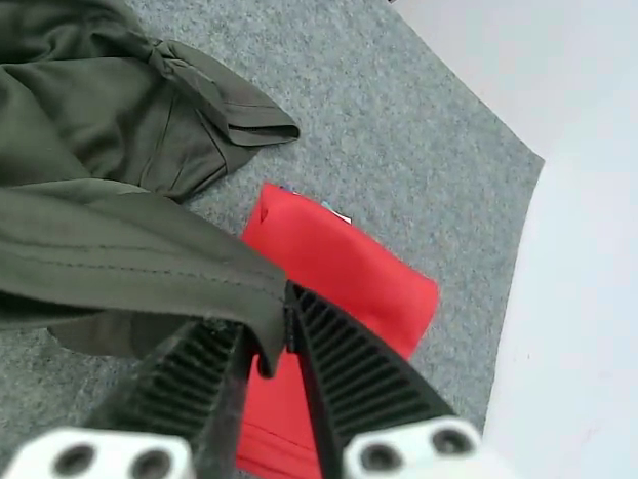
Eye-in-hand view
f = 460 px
Depth of pixel (200, 105) from the viewer? Measure in inches. A rough figure will do. -> 14
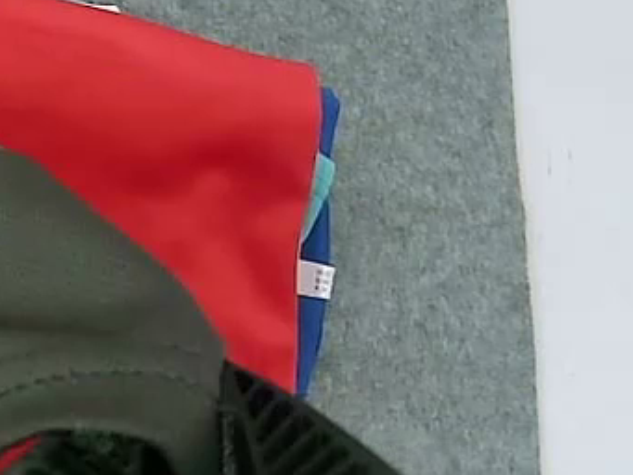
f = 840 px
Depth of pixel (574, 75) from the viewer? Measure in inches. A rough figure will do. -> 21
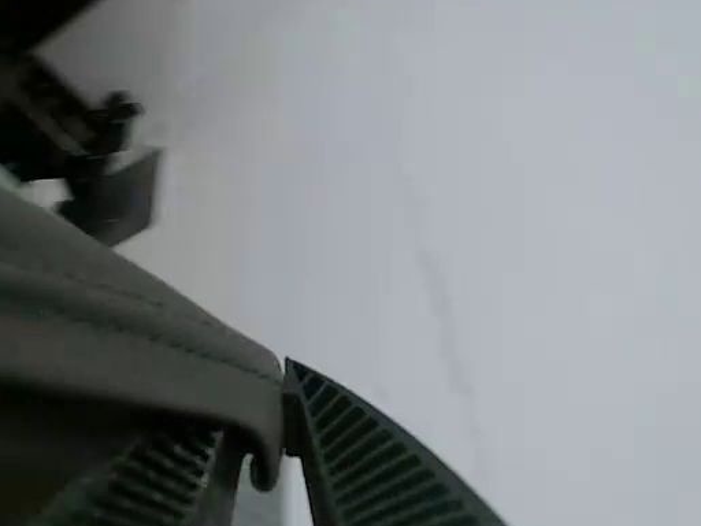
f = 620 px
Depth of pixel (447, 441) from the viewer? Measure in inches. A rough figure will do. -> 25
